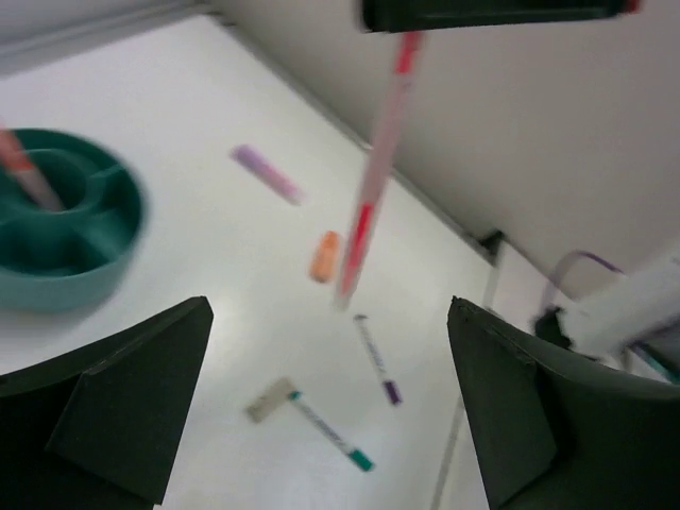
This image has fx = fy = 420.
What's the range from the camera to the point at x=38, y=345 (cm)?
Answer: 36.5 centimetres.
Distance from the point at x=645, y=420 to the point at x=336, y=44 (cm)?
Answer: 82.1 centimetres.
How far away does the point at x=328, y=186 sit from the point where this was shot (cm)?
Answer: 66.5 centimetres.
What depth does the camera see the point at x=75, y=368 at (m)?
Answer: 0.083 metres.
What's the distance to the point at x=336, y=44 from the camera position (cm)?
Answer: 76.2 centimetres.
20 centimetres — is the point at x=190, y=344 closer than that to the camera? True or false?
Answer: True.
